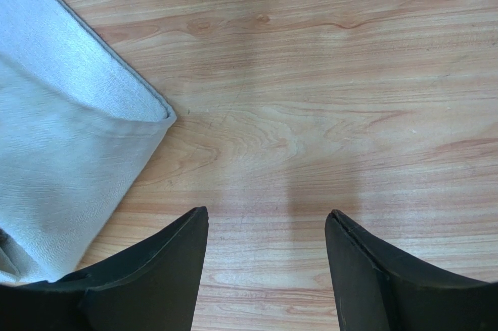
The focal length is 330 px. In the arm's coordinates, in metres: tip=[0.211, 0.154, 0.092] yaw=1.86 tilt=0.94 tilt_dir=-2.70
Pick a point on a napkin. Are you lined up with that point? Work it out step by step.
Napkin: pixel (45, 151)
Going straight down, the gripper lands at: (290, 209)
Error right in the picture ~ -0.203 m
Error up in the picture ~ 0.048 m
Picture right, in the arm's axes = (cos(yaw), sin(yaw)) = (cos(1.86), sin(1.86)) = (-0.285, 0.958)
Picture up, in the arm's axes = (-sin(yaw), cos(yaw)) = (-0.958, -0.285)
Move = error right * picture right + error up * picture up = -0.203 * (-0.285, 0.958) + 0.048 * (-0.958, -0.285) = (0.012, -0.208) m
Goal = tip + move = (0.211, 0.154) + (0.012, -0.208) = (0.223, -0.054) m
Distance to move = sqrt(0.012**2 + (-0.208)**2) = 0.208 m
Lined up (within 0.02 m)? 0.208 >= 0.02, so no
